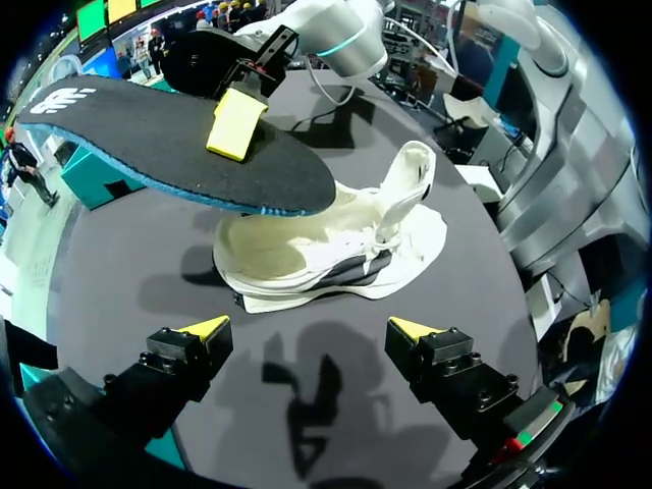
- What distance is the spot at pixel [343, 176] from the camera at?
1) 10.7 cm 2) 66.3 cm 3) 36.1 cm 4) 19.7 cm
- 3
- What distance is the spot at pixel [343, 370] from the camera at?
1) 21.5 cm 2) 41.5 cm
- 1
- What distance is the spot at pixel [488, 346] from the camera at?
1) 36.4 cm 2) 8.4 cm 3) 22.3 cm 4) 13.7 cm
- 3
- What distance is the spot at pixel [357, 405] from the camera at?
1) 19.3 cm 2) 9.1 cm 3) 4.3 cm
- 1
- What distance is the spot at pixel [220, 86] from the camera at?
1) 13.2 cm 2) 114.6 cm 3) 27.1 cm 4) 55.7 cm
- 1
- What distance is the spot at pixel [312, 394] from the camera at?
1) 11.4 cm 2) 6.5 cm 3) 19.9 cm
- 3
